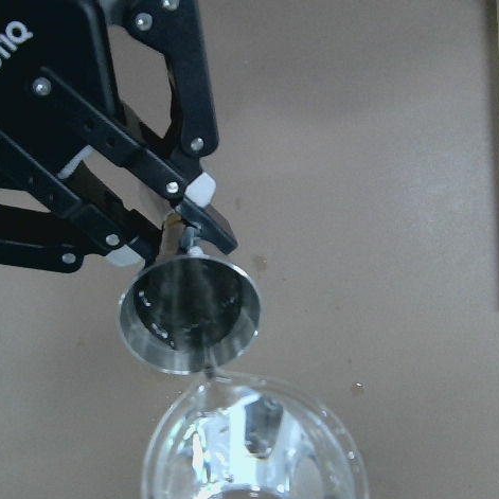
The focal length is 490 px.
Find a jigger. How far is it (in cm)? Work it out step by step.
Location: (192, 314)
Edge pixels: (129, 348), (250, 280)
Size in pixels = sqrt((250 - 129)**2 + (348 - 280)**2) = 139 px
True size ~ 4.7 cm
Depth = focal length * true size / size in pixels = 490 * 4.7 / 139 = 16.6 cm
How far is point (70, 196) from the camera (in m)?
0.172
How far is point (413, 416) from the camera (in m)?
0.435
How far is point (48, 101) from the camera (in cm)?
15.1
